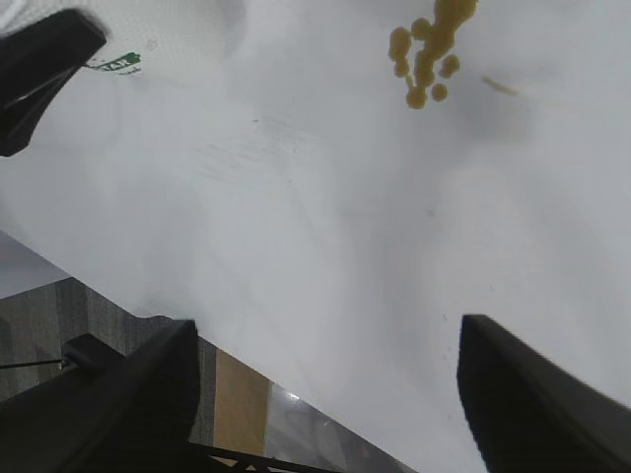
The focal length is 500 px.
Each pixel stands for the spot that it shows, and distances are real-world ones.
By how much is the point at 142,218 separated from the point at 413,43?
0.934 feet

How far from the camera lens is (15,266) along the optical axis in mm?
760

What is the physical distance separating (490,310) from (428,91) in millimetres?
133

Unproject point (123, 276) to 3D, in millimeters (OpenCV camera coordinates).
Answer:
(-186, 49, 484)

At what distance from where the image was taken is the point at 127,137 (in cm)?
44.7

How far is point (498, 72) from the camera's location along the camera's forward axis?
0.269 meters

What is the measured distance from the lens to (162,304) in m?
0.461

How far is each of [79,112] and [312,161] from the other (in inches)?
10.37

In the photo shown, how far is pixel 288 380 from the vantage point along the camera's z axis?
393 mm

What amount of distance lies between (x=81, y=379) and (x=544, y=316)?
0.433 metres

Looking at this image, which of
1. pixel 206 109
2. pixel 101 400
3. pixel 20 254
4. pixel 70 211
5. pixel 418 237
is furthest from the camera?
pixel 20 254

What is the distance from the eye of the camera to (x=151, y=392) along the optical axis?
0.303ft

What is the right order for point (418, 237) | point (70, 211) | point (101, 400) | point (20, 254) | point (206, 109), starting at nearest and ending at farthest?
1. point (101, 400)
2. point (418, 237)
3. point (206, 109)
4. point (70, 211)
5. point (20, 254)

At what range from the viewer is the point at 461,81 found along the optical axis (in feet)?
0.921

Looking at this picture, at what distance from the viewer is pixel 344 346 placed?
35.9cm

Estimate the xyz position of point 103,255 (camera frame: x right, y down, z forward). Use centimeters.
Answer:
(-21.0, 2.9, 49.6)

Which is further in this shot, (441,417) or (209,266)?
(209,266)

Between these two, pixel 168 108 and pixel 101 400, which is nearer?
pixel 101 400

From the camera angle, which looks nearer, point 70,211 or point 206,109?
point 206,109

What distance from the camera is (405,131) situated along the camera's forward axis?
1.000ft

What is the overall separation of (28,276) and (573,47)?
81.6cm

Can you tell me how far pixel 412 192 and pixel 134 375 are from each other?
0.794 feet

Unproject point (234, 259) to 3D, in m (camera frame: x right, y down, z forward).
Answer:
(-0.067, 0.027, 0.403)
